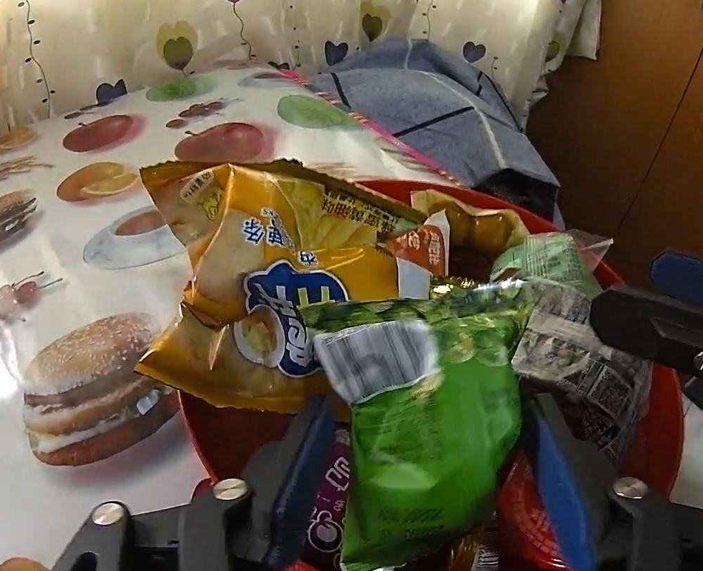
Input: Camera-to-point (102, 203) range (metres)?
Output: approx. 0.280 meters
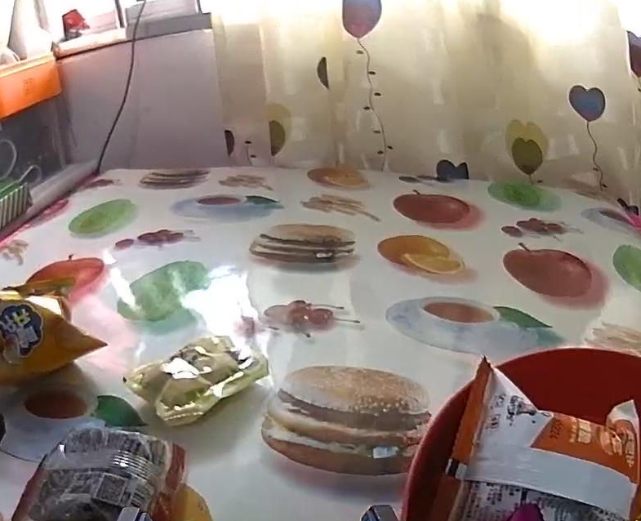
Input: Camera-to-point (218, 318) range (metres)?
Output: approx. 0.351 meters
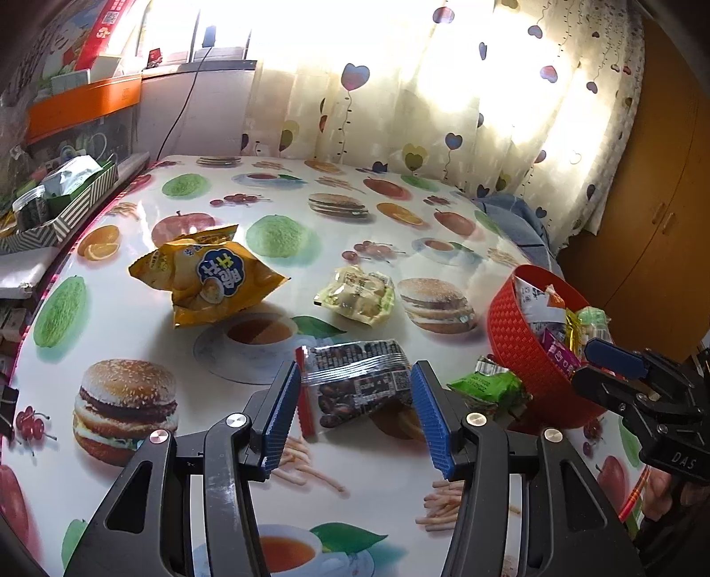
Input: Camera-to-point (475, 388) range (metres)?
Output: approx. 0.173 meters
